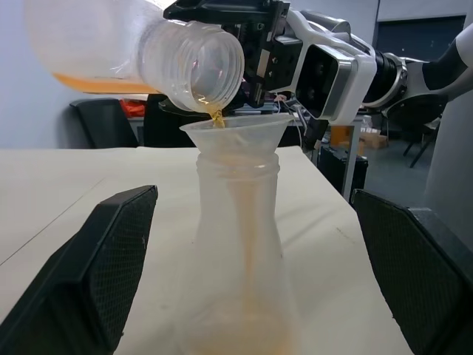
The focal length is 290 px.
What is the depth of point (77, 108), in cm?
92.7
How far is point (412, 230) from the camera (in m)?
0.070
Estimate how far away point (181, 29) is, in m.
0.152
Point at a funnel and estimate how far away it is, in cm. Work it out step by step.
Pixel: (240, 134)
Edge pixels: (191, 139), (282, 134)
Size in pixels = sqrt((282 - 191)**2 + (139 - 134)**2) = 91 px
Actual size ~ 4.6 cm
Distance = focal length * actual size / size in pixels = 290 * 4.6 / 91 = 14.7 cm
